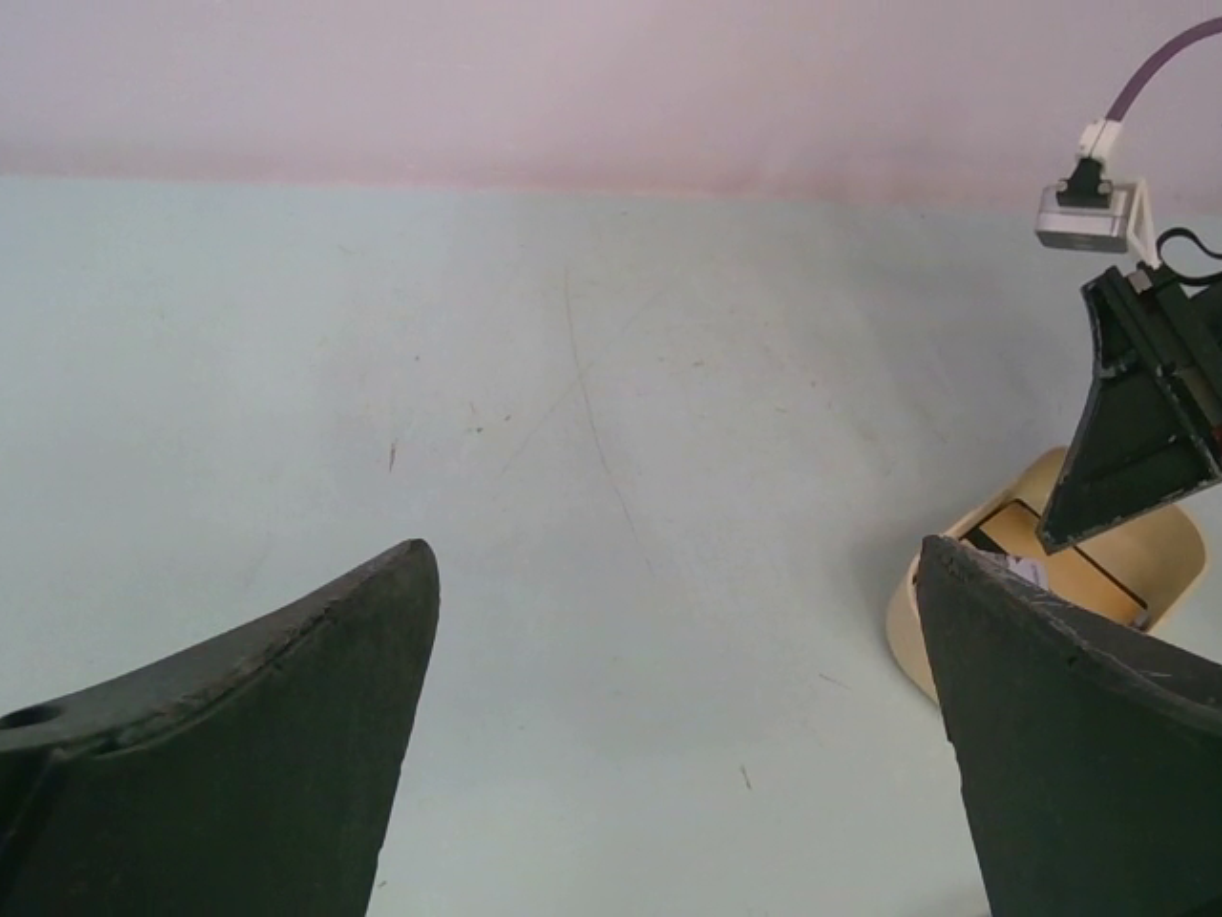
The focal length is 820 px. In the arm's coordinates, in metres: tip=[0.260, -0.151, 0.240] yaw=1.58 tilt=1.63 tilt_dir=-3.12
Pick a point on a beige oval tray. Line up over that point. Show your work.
Beige oval tray: pixel (1135, 568)
Going straight down, the gripper lands at: (584, 910)
Error right in the picture ≈ 0.290 m
Error up in the picture ≈ 0.178 m
Picture right, in the arm's axes = (cos(yaw), sin(yaw)) = (cos(1.58), sin(1.58)) = (-0.009, 1.000)
Picture up, in the arm's axes = (-sin(yaw), cos(yaw)) = (-1.000, -0.009)
Move = error right × picture right + error up × picture up = 0.290 × (-0.009, 1.000) + 0.178 × (-1.000, -0.009) = (-0.181, 0.288) m
Target = tip + move = (0.260, -0.151) + (-0.181, 0.288) = (0.079, 0.137) m
Length of the move = √((-0.181)² + 0.288²) = 0.340 m
Lined up already (within 0.02 m)? 0.340 ≥ 0.02, so no
